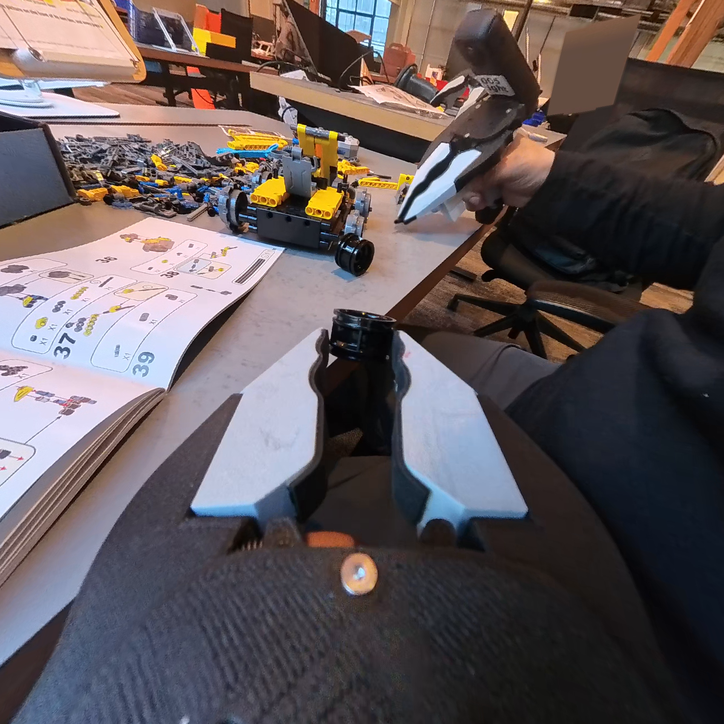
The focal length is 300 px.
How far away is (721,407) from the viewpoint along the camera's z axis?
0.136 m

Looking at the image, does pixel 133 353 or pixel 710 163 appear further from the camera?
pixel 710 163

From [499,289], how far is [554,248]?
88.3 centimetres

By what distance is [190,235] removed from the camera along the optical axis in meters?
0.267

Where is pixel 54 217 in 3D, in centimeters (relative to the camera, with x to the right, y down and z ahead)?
(-25.2, -11.9, 24.9)

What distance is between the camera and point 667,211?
338mm

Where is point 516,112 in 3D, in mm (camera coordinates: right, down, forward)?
(160, -259, 315)

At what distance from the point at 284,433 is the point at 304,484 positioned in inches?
0.63

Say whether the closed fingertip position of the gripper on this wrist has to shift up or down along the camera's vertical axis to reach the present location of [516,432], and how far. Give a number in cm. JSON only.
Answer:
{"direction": "down", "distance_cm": 3.4}

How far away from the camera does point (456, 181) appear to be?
328 mm

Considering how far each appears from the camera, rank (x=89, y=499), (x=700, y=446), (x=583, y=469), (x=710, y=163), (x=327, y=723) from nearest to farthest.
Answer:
(x=327, y=723) → (x=89, y=499) → (x=700, y=446) → (x=583, y=469) → (x=710, y=163)

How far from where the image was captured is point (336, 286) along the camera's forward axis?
0.250 meters

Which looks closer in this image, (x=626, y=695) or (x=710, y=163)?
(x=626, y=695)

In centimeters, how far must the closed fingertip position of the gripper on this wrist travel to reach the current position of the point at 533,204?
36.5

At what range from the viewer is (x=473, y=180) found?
357mm

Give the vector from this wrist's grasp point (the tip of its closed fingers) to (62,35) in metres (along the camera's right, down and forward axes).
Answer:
(-0.405, -0.426, 0.259)

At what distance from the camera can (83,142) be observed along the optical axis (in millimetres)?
355

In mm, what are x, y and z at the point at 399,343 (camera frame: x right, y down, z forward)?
(15, -7, 120)

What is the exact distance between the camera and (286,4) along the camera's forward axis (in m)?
0.837

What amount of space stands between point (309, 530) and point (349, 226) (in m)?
0.237

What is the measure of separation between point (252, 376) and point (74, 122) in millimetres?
606

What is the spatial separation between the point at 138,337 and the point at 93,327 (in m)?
0.023

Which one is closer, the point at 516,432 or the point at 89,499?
the point at 516,432

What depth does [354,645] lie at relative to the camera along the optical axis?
0.139ft

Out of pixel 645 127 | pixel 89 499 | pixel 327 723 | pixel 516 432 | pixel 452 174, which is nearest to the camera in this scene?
pixel 327 723

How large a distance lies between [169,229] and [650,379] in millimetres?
369

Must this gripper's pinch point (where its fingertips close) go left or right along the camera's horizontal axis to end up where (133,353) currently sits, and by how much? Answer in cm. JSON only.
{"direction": "left", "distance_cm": 11.3}
